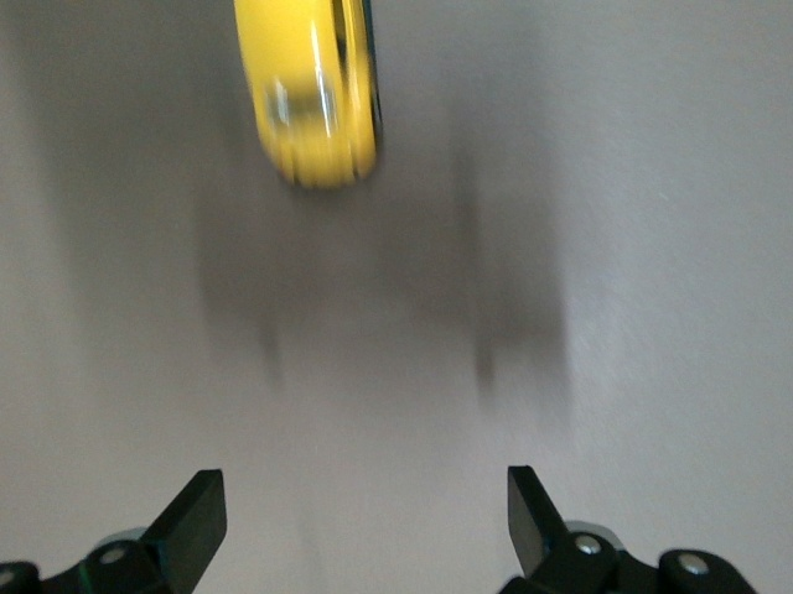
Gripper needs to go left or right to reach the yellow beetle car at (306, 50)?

Left.

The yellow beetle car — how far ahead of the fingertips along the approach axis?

0.008 meters.

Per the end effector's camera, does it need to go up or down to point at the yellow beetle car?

Up.

